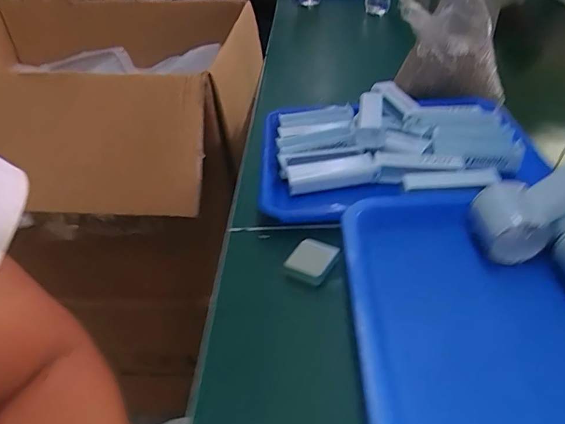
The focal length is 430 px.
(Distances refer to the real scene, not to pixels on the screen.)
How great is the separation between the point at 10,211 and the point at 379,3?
44.71 inches

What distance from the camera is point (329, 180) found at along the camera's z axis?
1.649 feet

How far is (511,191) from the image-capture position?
39.1cm

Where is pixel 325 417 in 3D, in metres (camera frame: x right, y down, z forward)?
(0.028, 0.135, 0.277)

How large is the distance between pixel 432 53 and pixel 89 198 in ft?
1.680

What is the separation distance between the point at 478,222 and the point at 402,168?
11.9cm

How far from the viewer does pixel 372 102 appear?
1.950 ft

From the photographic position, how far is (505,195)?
1.290ft

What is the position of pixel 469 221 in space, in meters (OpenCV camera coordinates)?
(0.181, 0.009, 0.404)

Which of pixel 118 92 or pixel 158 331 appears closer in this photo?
pixel 118 92

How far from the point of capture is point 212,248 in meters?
0.666

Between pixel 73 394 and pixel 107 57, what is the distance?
0.775 metres

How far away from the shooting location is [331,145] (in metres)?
0.542

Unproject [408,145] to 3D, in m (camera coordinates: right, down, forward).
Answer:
(0.156, -0.083, 0.525)

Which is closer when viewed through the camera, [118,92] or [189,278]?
[118,92]

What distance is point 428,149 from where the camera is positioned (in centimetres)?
51.4

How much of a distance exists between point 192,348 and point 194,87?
1.905ft

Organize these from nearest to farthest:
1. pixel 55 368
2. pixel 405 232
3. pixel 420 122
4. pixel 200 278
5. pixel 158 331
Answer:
pixel 55 368
pixel 405 232
pixel 420 122
pixel 200 278
pixel 158 331

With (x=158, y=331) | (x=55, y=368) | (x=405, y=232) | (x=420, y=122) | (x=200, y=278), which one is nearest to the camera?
(x=55, y=368)

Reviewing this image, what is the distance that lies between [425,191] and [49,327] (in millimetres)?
357

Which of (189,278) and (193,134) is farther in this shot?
(189,278)

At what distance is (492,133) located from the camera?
0.528 metres

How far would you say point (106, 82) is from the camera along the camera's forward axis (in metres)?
0.578
